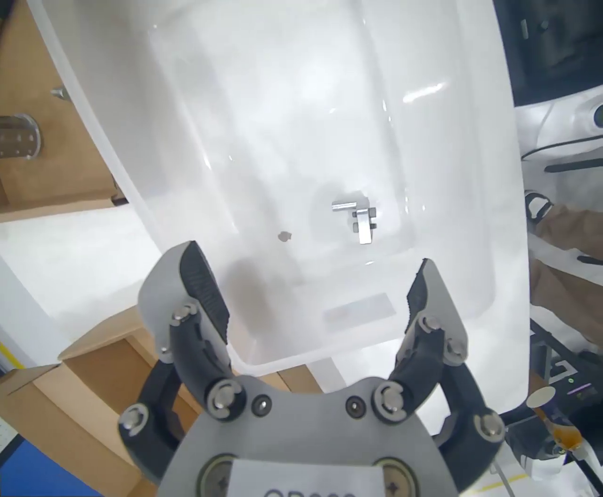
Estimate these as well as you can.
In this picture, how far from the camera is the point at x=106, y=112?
Roughly 130mm
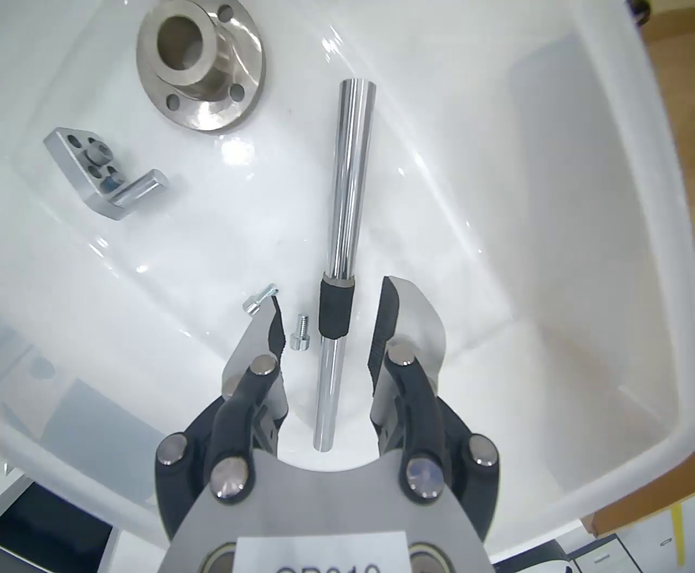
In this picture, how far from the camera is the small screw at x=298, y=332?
Roughly 179mm
